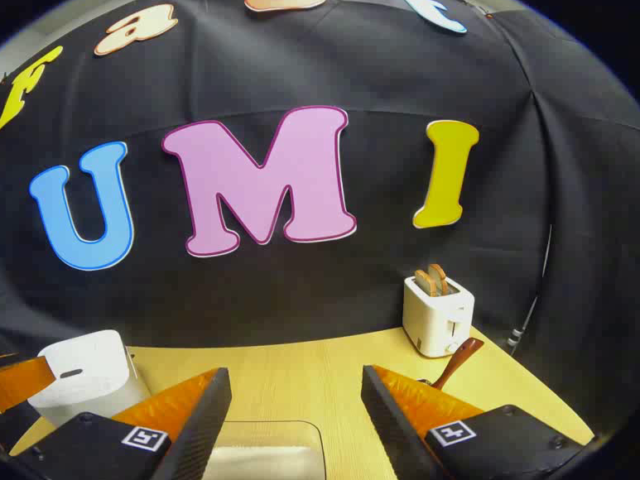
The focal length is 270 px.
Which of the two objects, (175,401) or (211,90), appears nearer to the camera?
(175,401)

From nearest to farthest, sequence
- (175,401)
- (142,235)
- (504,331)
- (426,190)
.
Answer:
(175,401)
(142,235)
(426,190)
(504,331)

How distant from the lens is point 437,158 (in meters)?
0.556

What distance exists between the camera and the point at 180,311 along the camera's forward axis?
0.567m

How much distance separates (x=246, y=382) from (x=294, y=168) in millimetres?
539

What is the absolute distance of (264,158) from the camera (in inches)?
18.46

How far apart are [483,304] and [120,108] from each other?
110.6cm

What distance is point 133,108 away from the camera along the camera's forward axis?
0.371 meters

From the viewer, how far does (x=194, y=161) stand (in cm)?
43.9

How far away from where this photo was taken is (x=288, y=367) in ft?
1.880

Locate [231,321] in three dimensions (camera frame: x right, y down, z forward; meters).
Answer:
(-0.217, 0.229, 0.608)

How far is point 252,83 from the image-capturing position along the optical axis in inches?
16.32

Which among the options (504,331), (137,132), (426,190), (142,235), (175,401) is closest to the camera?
(175,401)

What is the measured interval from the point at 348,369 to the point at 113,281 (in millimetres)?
614

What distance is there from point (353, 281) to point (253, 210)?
30.5 cm

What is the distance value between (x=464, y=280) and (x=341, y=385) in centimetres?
48.0

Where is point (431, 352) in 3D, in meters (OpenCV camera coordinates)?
(0.273, 0.291, 0.540)

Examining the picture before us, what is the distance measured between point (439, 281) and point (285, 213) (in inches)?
16.82

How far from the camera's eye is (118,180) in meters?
0.411

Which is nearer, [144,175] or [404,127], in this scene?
[144,175]

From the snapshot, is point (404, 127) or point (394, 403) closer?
point (394, 403)

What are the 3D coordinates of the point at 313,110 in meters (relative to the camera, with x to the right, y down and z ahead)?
(-0.005, -0.282, 0.458)

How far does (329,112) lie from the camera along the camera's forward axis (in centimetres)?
46.5
